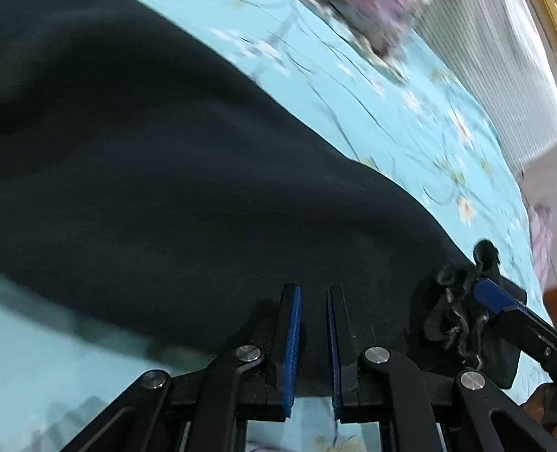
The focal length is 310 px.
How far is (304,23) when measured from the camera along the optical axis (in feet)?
1.022

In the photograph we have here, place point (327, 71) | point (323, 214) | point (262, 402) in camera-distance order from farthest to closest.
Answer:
1. point (327, 71)
2. point (323, 214)
3. point (262, 402)

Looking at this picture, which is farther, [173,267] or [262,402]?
[173,267]

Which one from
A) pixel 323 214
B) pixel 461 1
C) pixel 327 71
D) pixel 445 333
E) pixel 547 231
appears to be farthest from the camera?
pixel 547 231

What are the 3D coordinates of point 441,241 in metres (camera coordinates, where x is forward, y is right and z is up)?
(0.233, 0.134, -0.014)

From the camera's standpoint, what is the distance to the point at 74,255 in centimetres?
9.0

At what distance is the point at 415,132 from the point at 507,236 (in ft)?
1.121

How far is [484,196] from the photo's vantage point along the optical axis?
0.496 m

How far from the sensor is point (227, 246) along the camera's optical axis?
132mm

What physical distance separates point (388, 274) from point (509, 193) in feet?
2.454

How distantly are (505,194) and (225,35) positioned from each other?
0.778m

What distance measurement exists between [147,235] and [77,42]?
8.0cm

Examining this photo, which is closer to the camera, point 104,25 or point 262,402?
point 262,402

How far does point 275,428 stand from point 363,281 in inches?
3.96

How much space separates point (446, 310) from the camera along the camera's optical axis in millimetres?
202

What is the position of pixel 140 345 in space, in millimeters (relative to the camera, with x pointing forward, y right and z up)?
(112, -57, -49)

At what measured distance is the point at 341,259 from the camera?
0.571 feet

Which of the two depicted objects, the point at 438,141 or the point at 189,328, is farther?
the point at 438,141

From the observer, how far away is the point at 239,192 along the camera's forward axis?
0.138 metres

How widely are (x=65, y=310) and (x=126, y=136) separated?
0.243ft

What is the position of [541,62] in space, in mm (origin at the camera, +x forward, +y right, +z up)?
(526, 702, 447)

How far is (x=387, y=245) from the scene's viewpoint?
0.202 metres

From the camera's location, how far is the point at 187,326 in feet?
0.374
